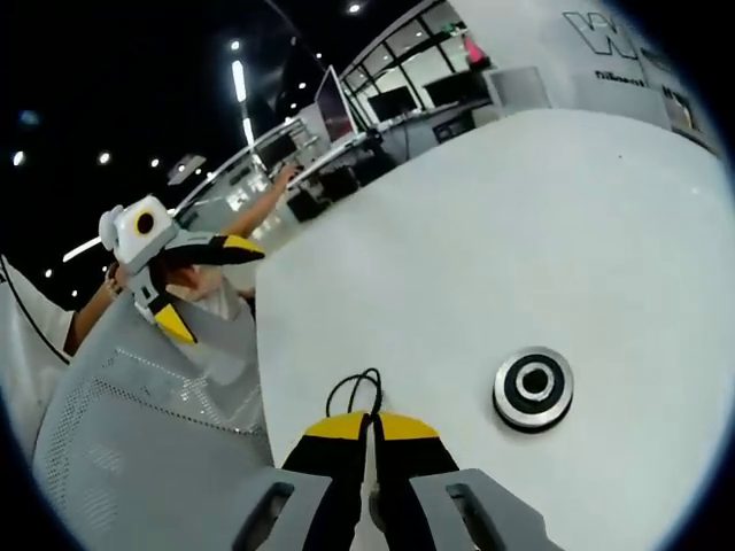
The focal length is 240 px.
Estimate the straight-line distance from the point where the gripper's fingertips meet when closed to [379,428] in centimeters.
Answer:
3.9

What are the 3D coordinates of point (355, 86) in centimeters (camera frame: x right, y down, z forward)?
(-29.0, -403.0, 342.9)

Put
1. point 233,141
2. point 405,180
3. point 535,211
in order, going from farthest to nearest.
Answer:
1. point 233,141
2. point 405,180
3. point 535,211

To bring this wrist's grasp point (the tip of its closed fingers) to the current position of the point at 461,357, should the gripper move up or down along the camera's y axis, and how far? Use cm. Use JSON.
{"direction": "up", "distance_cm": 2.2}

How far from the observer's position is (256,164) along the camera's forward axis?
4070mm

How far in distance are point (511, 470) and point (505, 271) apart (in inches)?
5.57

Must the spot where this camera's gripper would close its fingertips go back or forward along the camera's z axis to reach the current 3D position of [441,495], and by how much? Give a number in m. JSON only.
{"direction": "back", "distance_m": 0.081}

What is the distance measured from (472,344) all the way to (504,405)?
0.056 metres

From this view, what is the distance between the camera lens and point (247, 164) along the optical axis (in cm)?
400.8

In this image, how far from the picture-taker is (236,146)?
3.676 m

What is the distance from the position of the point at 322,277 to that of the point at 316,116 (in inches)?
188.41

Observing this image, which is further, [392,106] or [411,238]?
[392,106]

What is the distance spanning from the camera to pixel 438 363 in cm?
14.5

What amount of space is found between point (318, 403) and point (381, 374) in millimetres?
54

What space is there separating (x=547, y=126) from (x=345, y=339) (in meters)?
0.682

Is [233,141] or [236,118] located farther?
[233,141]

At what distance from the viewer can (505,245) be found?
18.8 centimetres

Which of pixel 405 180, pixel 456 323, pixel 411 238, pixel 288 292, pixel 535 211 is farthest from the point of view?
pixel 405 180

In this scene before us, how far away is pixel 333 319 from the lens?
0.753ft

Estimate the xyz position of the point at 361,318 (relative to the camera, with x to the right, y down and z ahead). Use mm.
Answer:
(-8, 22, 212)

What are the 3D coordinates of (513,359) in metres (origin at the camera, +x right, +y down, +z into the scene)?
(0.072, 0.033, 0.103)

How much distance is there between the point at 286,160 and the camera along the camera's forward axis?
3.061 metres

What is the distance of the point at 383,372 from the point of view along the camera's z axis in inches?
6.34

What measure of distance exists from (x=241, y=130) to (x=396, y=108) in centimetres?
320.3

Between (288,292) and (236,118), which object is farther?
(236,118)

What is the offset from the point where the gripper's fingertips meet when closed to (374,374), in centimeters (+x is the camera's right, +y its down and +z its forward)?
(-0.1, -0.6, 3.7)

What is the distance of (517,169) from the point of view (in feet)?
0.917
